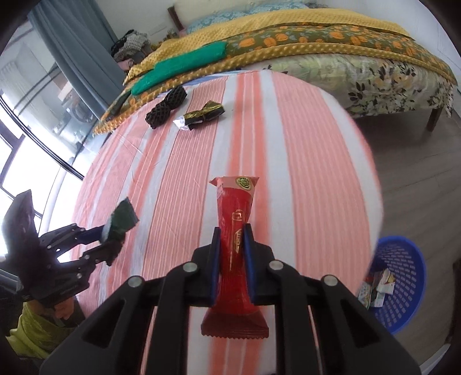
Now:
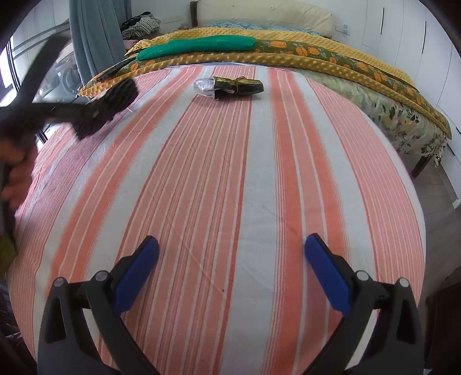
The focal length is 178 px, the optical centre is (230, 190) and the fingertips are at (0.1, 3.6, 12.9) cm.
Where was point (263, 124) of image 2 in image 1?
[222, 146]
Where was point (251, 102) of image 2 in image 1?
[217, 124]
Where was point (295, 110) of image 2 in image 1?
[251, 121]
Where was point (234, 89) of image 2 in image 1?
[202, 119]
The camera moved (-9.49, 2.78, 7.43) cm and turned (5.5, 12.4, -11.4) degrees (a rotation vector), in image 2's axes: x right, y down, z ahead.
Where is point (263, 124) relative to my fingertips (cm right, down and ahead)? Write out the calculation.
Same point in image 1: (222, 146)
Lens distortion: small
With the camera's turn undone = (222, 146) rotated by (-5.5, -12.4, 11.4) degrees = (191, 158)
Disparity in x = 191 - 263 = -72 px
Pixels from centre = 191 - 230 = -39 px
Depth = (focal length × move right - pixels from centre × move ahead) / disparity = (178 × (-9.49) - (-39) × 7.43) / (-72) = (-1689.22 - (-289.77)) / (-72) = -1399.45 / (-72) = 19.4 cm
Right of the camera ≈ 3.9 cm
Down from the camera ≈ -7.7 cm
From the fingertips = (right, down, depth) - fingertips = (3.9, -7.7, 19.4) - (0.1, 3.6, 12.9) = (3.8, -11.3, 6.5) cm
Between the fingers? no
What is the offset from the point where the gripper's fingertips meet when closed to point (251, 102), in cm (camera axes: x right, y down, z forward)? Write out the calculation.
Same point in image 1: (217, 124)
Lens distortion: small
With the camera's turn undone = (217, 124) rotated by (-5.5, -12.4, 11.4) degrees = (190, 136)
Disparity in x = 190 - 251 = -61 px
Pixels from centre = 190 - 230 = -40 px
Depth = (focal length × move right - pixels from centre × move ahead) / disparity = (178 × (-9.49) - (-40) × 7.43) / (-61) = (-1689.22 - (-297.2)) / (-61) = -1392.02 / (-61) = 22.8 cm
Right of the camera ≈ 3.0 cm
Down from the camera ≈ -12.5 cm
From the fingertips = (right, down, depth) - fingertips = (3.0, -12.5, 22.8) - (0.1, 3.6, 12.9) = (2.9, -16.1, 9.9) cm
Between the fingers? no
